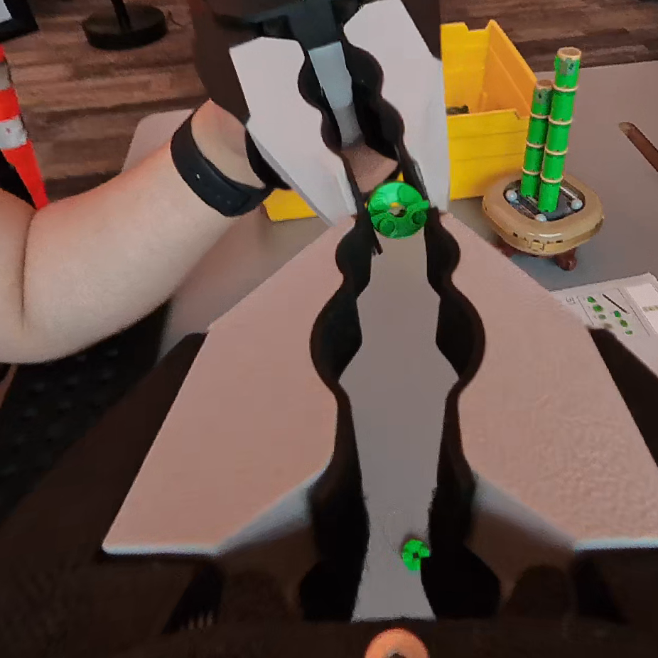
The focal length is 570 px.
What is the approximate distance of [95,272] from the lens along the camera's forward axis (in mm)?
382

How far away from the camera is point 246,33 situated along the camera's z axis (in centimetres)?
20.8

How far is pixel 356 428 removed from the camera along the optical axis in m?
0.411

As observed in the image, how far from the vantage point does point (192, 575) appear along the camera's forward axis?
6.7 cm

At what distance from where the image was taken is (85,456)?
81mm

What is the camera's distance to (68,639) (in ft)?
0.208

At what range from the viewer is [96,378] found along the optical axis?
0.443 m

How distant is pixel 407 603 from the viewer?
13.16 inches
